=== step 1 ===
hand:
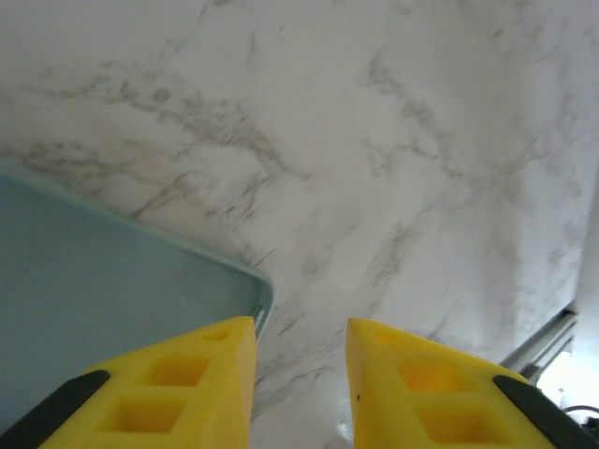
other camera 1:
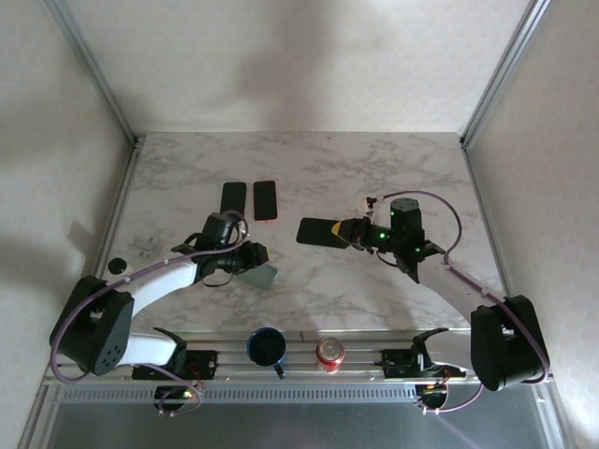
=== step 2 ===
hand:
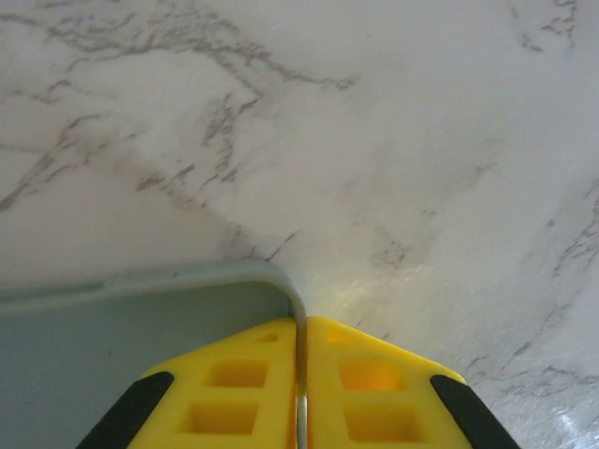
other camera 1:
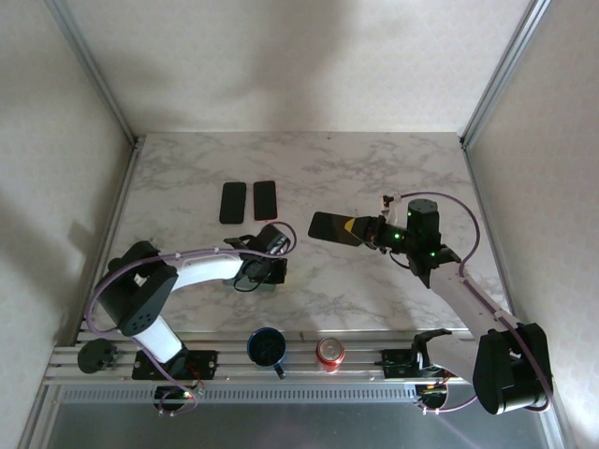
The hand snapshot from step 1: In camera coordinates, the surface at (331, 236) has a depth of 18cm.
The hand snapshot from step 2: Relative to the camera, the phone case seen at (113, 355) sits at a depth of 8cm.
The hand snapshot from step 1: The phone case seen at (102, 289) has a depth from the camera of 11cm.
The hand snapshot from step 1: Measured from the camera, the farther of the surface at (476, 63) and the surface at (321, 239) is the surface at (476, 63).
